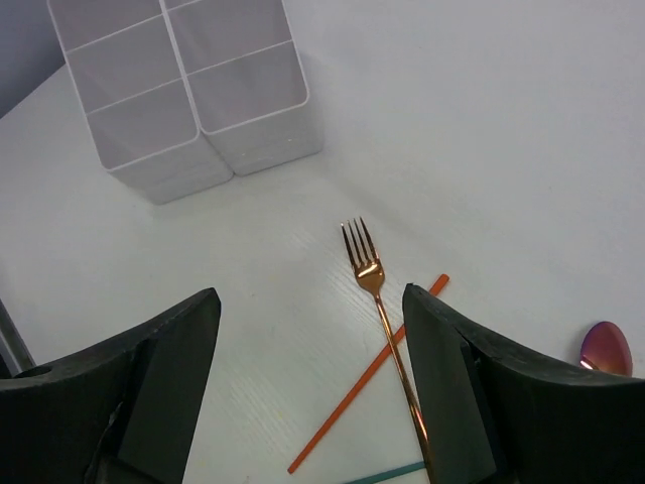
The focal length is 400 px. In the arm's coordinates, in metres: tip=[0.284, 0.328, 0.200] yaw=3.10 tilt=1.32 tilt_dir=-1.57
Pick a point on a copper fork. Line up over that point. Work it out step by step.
Copper fork: at (364, 257)
Going straight down, the gripper lands at: (365, 365)
Gap right in the image ~ 0.005 m
Gap up in the image ~ 0.085 m
Image right, in the arm's axes = (cos(yaw), sin(yaw)) = (cos(3.10), sin(3.10)) = (-0.999, 0.042)
Image up, in the arm's axes = (-sin(yaw), cos(yaw)) = (-0.042, -0.999)
Move = gap right * image right + gap up * image up = 0.005 * (-0.999, 0.042) + 0.085 * (-0.042, -0.999) = (-0.009, -0.085) m
Target = tip + move = (0.284, 0.328) + (-0.009, -0.085) = (0.275, 0.243) m
Length of the move = sqrt((-0.009)**2 + (-0.085)**2) = 0.085 m
Lined up to begin with (within 0.02 m)? 0.085 >= 0.02, so no
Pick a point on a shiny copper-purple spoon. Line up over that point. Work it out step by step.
Shiny copper-purple spoon: at (606, 352)
Going straight down, the gripper lands at: (365, 365)
Gap right in the image ~ 0.164 m
Gap up in the image ~ -0.002 m
Image right, in the arm's axes = (cos(yaw), sin(yaw)) = (cos(3.10), sin(3.10)) = (-0.999, 0.042)
Image up, in the arm's axes = (-sin(yaw), cos(yaw)) = (-0.042, -0.999)
Move = gap right * image right + gap up * image up = 0.164 * (-0.999, 0.042) + (-0.002) * (-0.042, -0.999) = (-0.164, 0.009) m
Target = tip + move = (0.284, 0.328) + (-0.164, 0.009) = (0.120, 0.337) m
Length of the move = sqrt((-0.164)**2 + 0.009**2) = 0.164 m
Lined up to begin with (within 0.02 m)? 0.164 >= 0.02, so no
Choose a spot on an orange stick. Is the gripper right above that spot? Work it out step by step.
Orange stick: at (441, 281)
Going straight down, the gripper lands at: (365, 365)
Gap right in the image ~ 0.065 m
Gap up in the image ~ 0.059 m
Image right, in the arm's axes = (cos(yaw), sin(yaw)) = (cos(3.10), sin(3.10)) = (-0.999, 0.042)
Image up, in the arm's axes = (-sin(yaw), cos(yaw)) = (-0.042, -0.999)
Move = gap right * image right + gap up * image up = 0.065 * (-0.999, 0.042) + 0.059 * (-0.042, -0.999) = (-0.067, -0.056) m
Target = tip + move = (0.284, 0.328) + (-0.067, -0.056) = (0.217, 0.272) m
Length of the move = sqrt((-0.067)**2 + (-0.056)**2) = 0.087 m
Lined up (within 0.02 m)? 0.087 >= 0.02, so no
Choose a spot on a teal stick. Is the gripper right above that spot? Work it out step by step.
Teal stick: at (406, 469)
Going straight down, the gripper lands at: (365, 365)
Gap right in the image ~ 0.025 m
Gap up in the image ~ -0.071 m
Image right, in the arm's axes = (cos(yaw), sin(yaw)) = (cos(3.10), sin(3.10)) = (-0.999, 0.042)
Image up, in the arm's axes = (-sin(yaw), cos(yaw)) = (-0.042, -0.999)
Move = gap right * image right + gap up * image up = 0.025 * (-0.999, 0.042) + (-0.071) * (-0.042, -0.999) = (-0.022, 0.072) m
Target = tip + move = (0.284, 0.328) + (-0.022, 0.072) = (0.262, 0.400) m
Length of the move = sqrt((-0.022)**2 + 0.072**2) = 0.075 m
Lined up (within 0.02 m)? 0.075 >= 0.02, so no
